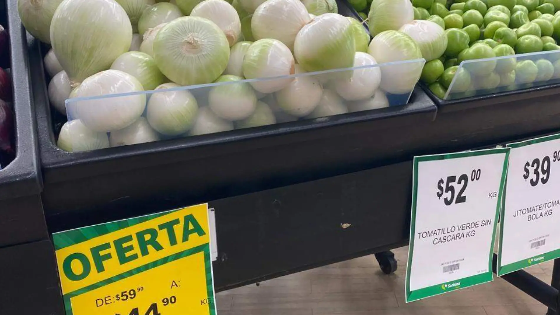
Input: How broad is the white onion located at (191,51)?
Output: around 9.9 centimeters
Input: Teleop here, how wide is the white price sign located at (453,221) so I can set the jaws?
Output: around 13.3 centimeters
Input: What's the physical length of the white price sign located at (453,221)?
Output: around 23.4 centimeters
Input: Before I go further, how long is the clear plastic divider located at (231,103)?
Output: around 46.9 centimeters
